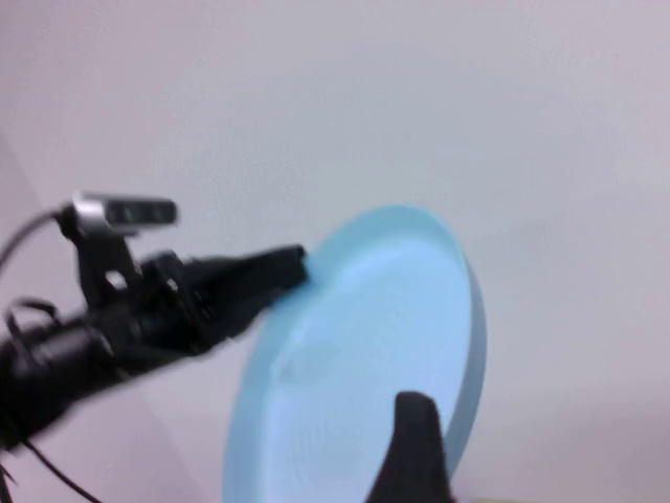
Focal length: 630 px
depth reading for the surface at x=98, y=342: 14 inches
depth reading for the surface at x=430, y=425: 4 inches
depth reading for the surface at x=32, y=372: 14 inches
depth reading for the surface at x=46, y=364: 14 inches
